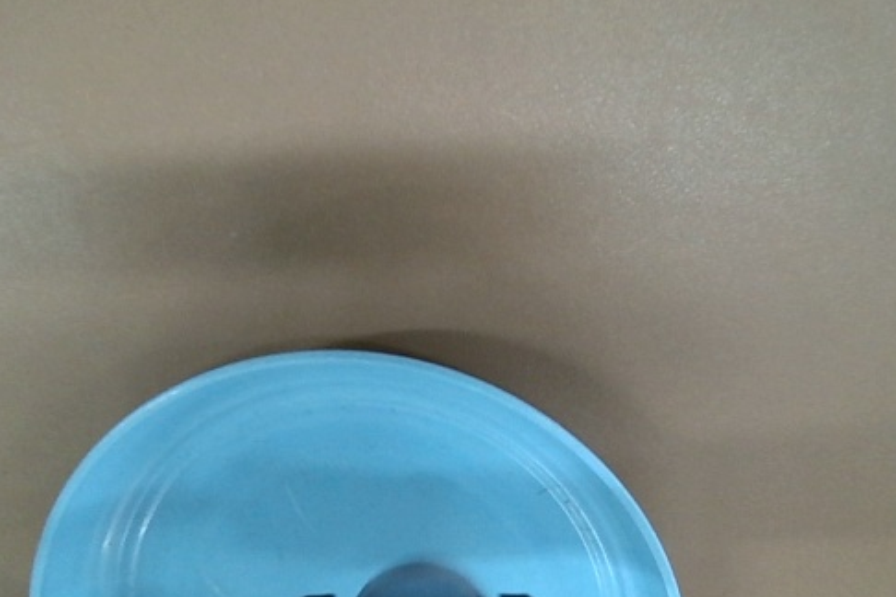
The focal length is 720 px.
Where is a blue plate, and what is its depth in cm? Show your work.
Position in the image: (279, 479)
Opposite edges: (34, 582), (673, 582)
Size in pixels = 673 − 34 = 639 px
Actual size ≈ 18.8 cm
Distance = focal length × actual size / size in pixels = 720 × 18.8 / 639 = 21.2 cm
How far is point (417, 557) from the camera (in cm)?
22.4
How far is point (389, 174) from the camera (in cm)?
19.9
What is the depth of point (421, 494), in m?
0.22
